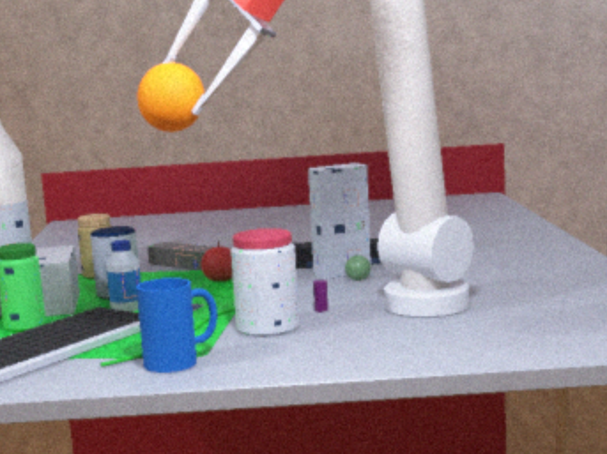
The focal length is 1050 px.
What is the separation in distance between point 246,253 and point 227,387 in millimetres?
240

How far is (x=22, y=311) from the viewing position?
1.509 metres

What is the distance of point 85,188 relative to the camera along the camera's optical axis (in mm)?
2501

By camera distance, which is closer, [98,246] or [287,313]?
[287,313]

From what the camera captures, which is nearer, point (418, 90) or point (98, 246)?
point (418, 90)

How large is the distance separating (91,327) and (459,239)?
537 millimetres

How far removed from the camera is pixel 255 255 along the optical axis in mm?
1410

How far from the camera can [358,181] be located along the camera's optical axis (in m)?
1.757

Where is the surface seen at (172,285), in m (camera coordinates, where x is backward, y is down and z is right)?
(-1.341, 0.075, -0.169)

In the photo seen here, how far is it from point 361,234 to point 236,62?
2.231 ft

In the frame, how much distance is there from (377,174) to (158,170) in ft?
1.726

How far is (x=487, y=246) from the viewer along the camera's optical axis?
195.1 cm

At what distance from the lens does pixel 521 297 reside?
157.5 centimetres

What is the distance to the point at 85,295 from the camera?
5.656 ft

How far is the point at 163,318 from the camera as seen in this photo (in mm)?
1283

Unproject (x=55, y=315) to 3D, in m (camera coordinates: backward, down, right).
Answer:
(-1.604, 0.137, -0.386)
